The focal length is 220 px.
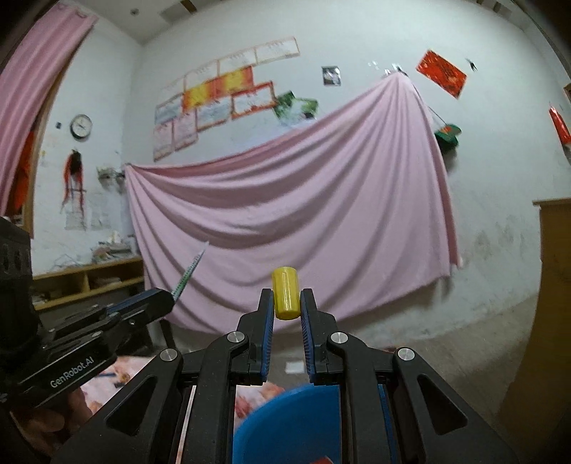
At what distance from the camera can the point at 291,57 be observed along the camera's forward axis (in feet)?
3.41

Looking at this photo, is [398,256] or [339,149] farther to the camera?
[339,149]

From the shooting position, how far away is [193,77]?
3.928 ft

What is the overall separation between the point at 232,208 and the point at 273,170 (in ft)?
0.94

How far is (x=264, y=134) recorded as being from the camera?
1099mm

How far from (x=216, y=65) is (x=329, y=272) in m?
1.56

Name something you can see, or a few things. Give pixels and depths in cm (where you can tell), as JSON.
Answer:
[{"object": "low shelf", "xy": [89, 278]}, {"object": "blue basin", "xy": [286, 425], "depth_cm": 27.9}, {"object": "small yellow cylinder cap", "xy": [286, 297], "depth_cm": 11.4}, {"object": "sachet", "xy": [189, 271]}]

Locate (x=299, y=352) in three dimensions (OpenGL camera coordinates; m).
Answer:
(0.092, -0.638, -1.115)

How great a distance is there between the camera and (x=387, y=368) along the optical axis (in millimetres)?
61

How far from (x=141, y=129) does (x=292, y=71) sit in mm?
1211

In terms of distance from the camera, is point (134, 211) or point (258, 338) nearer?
point (258, 338)

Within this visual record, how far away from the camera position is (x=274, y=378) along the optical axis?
3.094 feet

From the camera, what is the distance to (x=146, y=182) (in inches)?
47.44

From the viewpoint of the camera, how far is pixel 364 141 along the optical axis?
0.94 meters

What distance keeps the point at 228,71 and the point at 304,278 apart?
139.6 cm

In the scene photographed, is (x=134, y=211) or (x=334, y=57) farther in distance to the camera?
(x=134, y=211)

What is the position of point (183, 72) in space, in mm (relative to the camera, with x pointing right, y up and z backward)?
(-779, 1299, -1218)

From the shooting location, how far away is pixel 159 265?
3.754 feet
